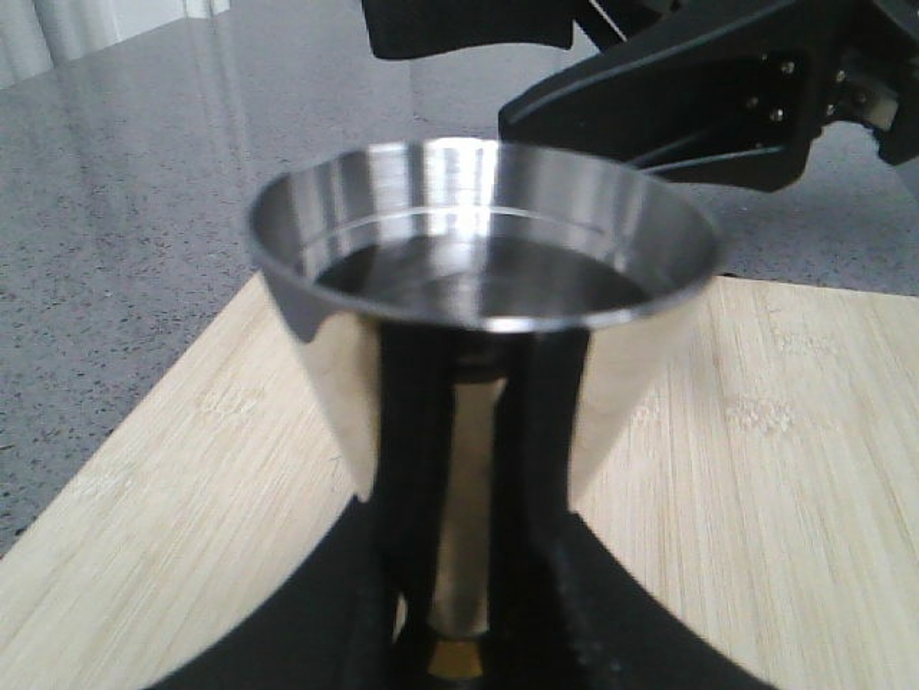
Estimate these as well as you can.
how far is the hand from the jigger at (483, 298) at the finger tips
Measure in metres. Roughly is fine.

0.04

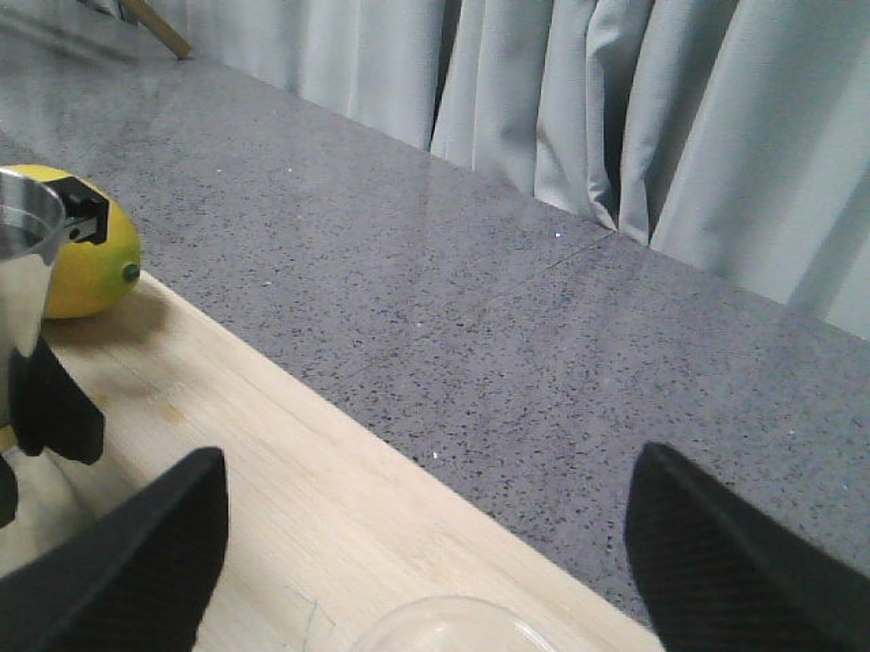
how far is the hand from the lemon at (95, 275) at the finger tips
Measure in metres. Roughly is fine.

0.22

